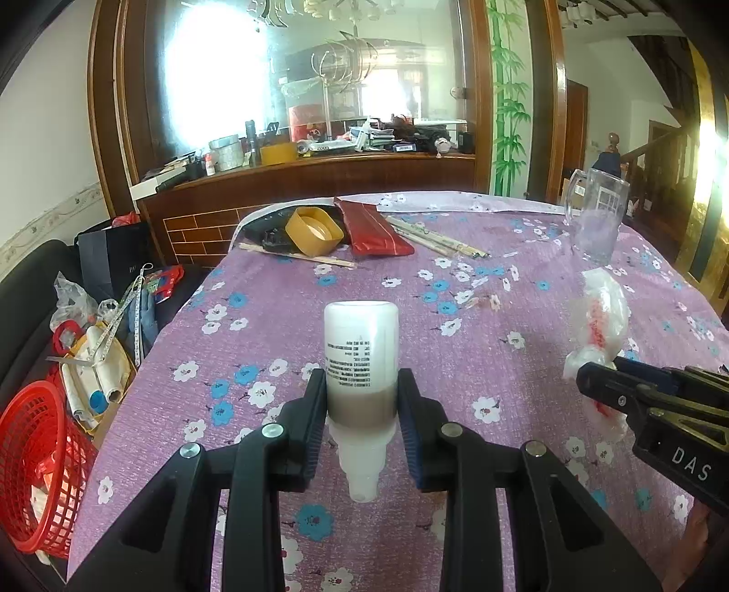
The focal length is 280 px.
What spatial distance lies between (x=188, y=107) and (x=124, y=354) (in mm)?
938

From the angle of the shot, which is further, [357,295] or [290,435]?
[357,295]

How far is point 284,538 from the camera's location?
0.373ft

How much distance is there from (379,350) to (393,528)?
0.11 m

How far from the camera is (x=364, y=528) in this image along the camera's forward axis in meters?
0.12

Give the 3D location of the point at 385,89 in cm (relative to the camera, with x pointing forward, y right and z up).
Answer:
(68.4, 7.1, 67.1)

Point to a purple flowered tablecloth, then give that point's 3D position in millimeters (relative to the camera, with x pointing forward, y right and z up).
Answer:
(524,255), at (357, 237, 71)

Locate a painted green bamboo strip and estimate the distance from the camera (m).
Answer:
(510, 100), 0.635 m

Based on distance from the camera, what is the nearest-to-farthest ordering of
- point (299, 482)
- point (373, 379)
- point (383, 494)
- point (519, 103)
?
point (299, 482) < point (373, 379) < point (383, 494) < point (519, 103)

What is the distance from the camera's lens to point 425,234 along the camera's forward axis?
16.23 inches

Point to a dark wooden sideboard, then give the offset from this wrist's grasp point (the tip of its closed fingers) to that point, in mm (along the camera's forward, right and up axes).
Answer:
(319,178), offset (557, -114, 370)

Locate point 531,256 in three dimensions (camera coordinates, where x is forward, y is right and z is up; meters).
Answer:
(0.356, 0.251, 0.071)

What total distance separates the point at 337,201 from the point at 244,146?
23.32 inches

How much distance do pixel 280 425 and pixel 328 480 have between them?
0.10 metres

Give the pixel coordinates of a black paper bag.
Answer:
(114,255)

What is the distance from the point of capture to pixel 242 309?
0.29 meters

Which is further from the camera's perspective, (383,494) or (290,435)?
(383,494)

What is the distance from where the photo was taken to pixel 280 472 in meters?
0.07

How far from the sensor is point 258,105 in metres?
0.73

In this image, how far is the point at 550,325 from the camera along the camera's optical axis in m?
0.24

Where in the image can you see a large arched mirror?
[292,78]

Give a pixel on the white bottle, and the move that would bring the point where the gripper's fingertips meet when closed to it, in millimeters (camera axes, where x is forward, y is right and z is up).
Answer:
(361,360), offset (-29, 0, 14)

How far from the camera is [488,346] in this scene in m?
0.23
